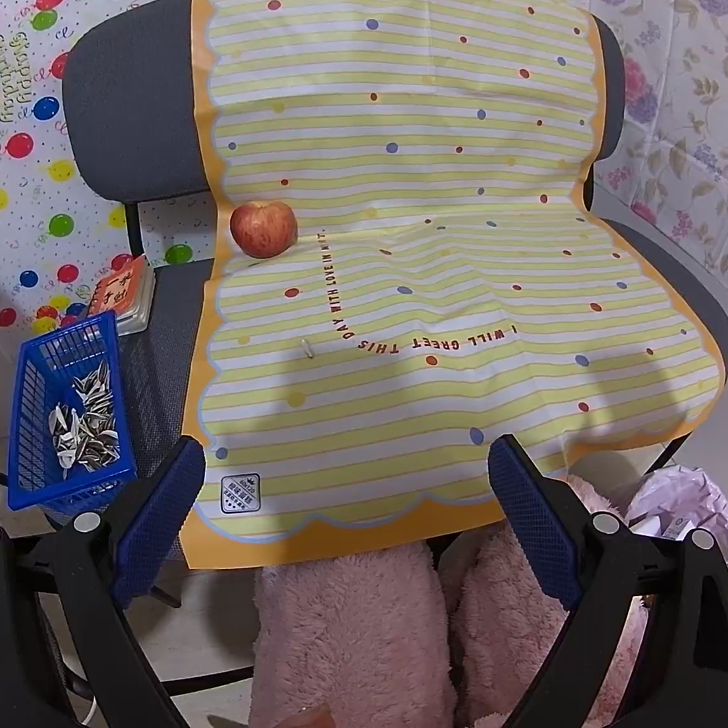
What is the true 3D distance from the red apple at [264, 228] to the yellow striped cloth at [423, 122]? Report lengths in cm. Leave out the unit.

23.8

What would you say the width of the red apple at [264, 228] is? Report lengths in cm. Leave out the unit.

8.0

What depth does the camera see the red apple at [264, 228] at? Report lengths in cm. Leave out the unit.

43.3

